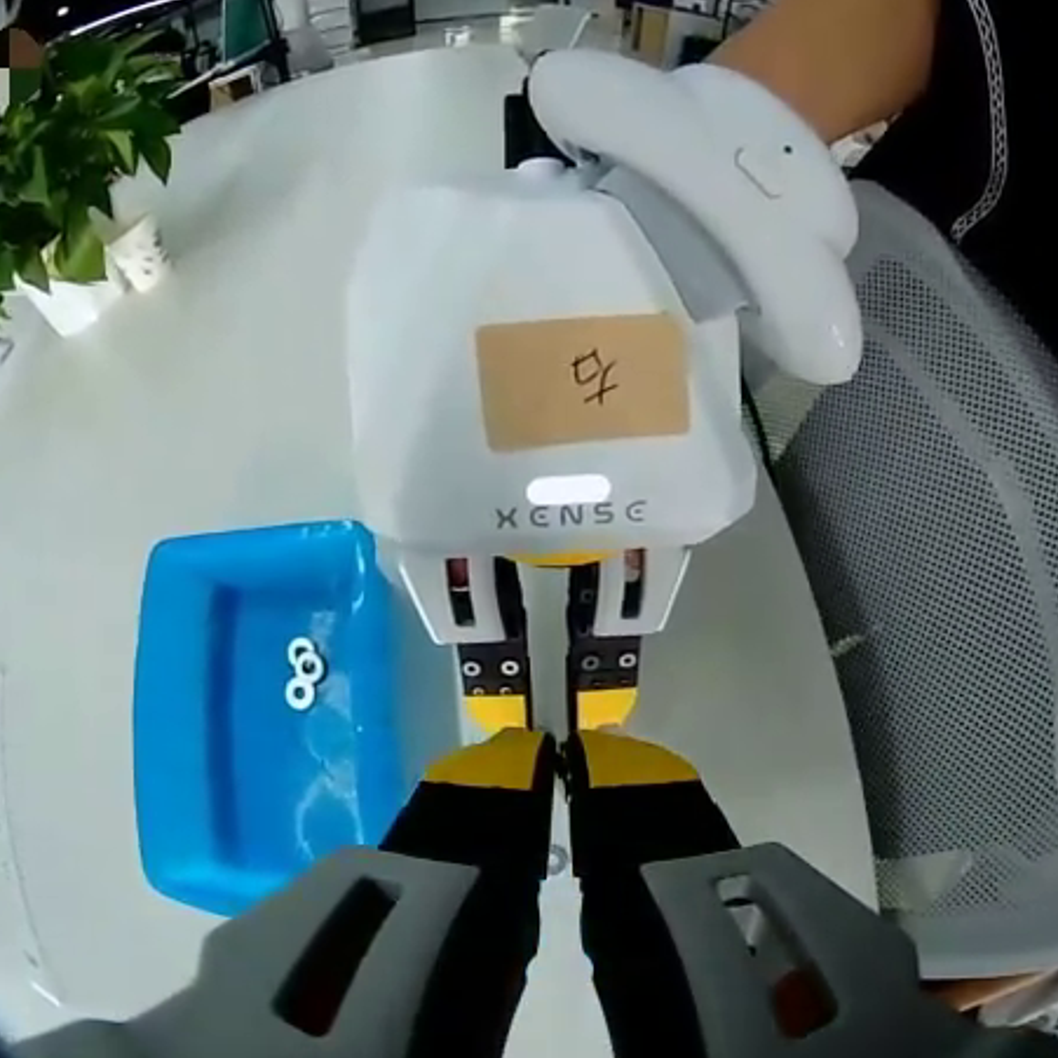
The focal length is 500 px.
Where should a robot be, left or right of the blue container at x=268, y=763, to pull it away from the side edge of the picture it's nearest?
right
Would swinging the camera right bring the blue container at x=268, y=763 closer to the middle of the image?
no
